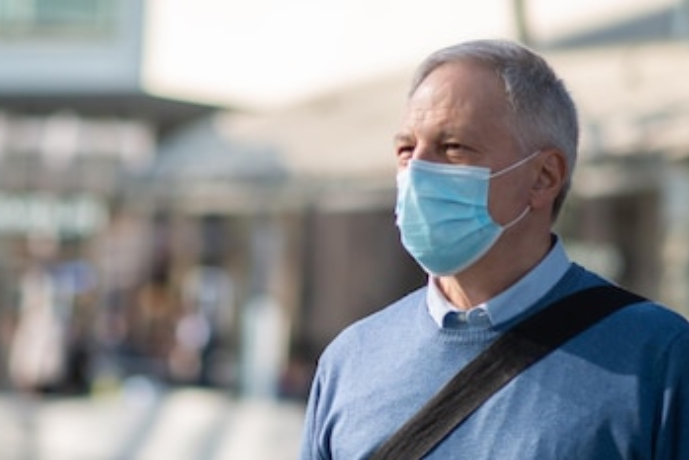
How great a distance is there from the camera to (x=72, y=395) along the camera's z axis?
1170 inches

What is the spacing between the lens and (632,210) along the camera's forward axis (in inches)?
1201

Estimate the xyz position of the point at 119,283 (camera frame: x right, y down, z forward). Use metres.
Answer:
(-4.13, 0.98, 38.93)

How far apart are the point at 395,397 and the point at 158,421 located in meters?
20.1

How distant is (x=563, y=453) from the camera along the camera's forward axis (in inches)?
111

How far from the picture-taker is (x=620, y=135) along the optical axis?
20.5 m

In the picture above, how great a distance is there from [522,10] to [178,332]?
54.3 ft

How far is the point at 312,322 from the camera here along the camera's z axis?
36924 mm

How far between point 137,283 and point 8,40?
5024 millimetres

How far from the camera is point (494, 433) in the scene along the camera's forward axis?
2.89 m

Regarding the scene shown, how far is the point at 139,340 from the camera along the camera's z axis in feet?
125

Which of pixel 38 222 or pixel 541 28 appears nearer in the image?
pixel 541 28

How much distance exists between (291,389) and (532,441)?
29975mm

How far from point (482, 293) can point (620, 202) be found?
27.7 m

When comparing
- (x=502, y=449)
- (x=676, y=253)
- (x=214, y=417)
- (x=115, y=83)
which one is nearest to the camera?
(x=502, y=449)

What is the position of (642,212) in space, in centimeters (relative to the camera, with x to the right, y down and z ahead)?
(423, -25, 3046)

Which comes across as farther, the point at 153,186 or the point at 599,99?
the point at 153,186

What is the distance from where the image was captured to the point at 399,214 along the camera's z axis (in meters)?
3.08

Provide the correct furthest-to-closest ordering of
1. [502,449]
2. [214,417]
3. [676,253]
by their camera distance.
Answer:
[676,253]
[214,417]
[502,449]

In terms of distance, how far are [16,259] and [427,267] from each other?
37.3 metres

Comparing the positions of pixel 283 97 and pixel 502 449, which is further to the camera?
pixel 283 97

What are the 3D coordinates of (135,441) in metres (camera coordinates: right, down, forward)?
(-2.28, 2.30, 23.05)

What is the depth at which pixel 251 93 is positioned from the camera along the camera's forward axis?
37.8 metres
